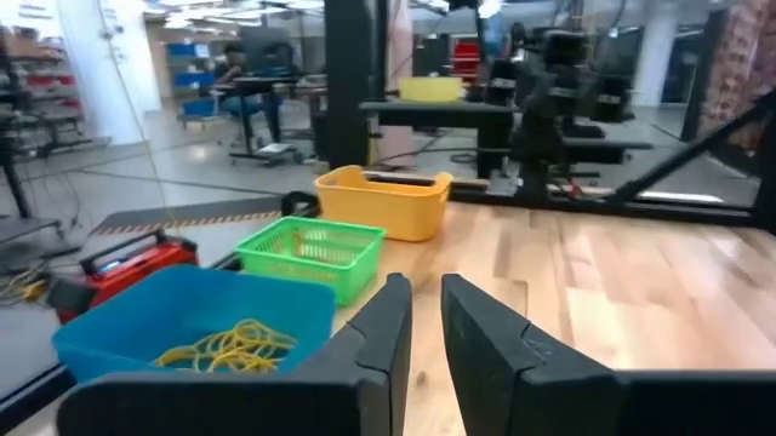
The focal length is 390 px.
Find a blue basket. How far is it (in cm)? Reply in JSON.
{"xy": [189, 302], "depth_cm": 38.9}
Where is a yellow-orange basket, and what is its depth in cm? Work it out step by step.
Position in the image: (400, 207)
Edge pixels: (320, 199), (445, 208)
Apparent size = √((445 - 320)² + (208 - 199)²) = 125 px
Actual size ≈ 19.0 cm
Depth = focal length · actual size / apparent size = 390 · 19.0 / 125 = 59.3 cm
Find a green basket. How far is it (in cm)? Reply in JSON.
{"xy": [321, 252], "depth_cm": 52.6}
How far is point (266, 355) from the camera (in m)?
0.355
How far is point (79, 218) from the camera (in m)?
3.026
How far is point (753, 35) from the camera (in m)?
3.776
